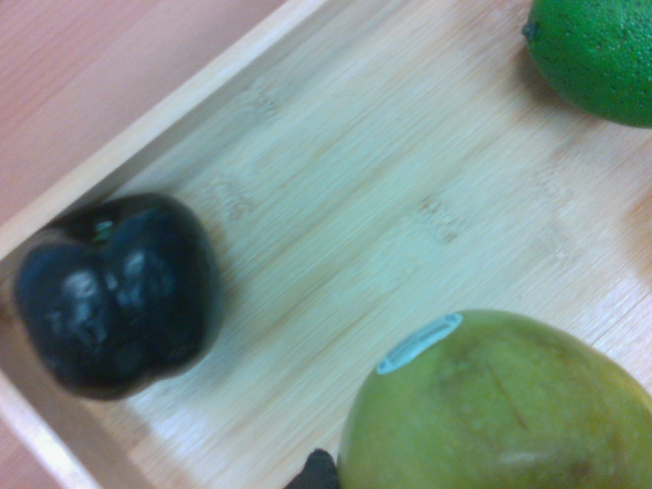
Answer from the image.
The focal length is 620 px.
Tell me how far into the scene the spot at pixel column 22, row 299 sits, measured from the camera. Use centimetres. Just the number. 18.2
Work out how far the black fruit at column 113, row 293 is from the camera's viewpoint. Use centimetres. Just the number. 17.8
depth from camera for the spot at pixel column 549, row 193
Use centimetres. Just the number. 24.2
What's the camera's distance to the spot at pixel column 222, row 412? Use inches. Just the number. 8.9
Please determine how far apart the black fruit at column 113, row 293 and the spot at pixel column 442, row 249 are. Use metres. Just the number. 0.121
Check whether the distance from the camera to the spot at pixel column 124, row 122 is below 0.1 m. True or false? False.
